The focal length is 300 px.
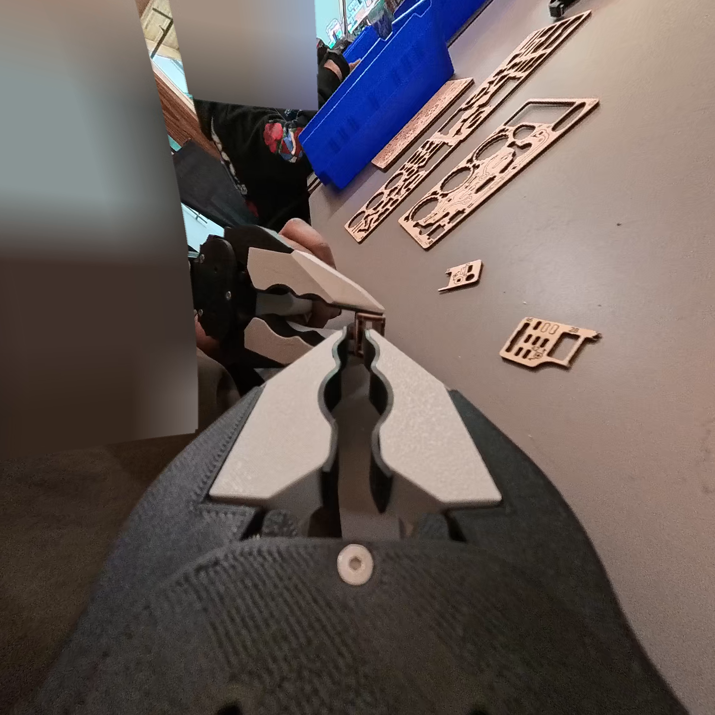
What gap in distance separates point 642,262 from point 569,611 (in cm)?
17.7

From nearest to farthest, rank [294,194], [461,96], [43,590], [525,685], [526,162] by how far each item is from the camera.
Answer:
[525,685]
[43,590]
[526,162]
[461,96]
[294,194]

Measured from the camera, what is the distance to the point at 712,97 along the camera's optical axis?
17.4 cm

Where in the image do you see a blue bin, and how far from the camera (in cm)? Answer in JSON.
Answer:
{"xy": [371, 104], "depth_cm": 50.8}

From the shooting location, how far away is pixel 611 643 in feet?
0.15

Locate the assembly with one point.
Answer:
(373, 323)

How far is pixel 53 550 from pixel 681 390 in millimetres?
292

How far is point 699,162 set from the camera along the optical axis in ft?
0.52

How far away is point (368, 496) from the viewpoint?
0.18 m

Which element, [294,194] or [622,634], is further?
[294,194]

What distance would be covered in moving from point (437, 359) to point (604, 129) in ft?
0.68

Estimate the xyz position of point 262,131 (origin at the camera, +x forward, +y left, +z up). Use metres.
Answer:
(0.847, 0.269, 0.639)

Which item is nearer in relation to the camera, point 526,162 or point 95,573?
point 95,573

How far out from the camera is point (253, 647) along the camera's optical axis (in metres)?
0.04

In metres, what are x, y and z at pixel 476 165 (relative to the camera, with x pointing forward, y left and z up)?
(0.301, -0.119, 0.193)

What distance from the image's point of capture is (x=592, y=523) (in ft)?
0.37

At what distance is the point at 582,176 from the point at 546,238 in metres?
0.05

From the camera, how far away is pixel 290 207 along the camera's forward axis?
103.8 centimetres

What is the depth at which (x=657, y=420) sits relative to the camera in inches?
4.60
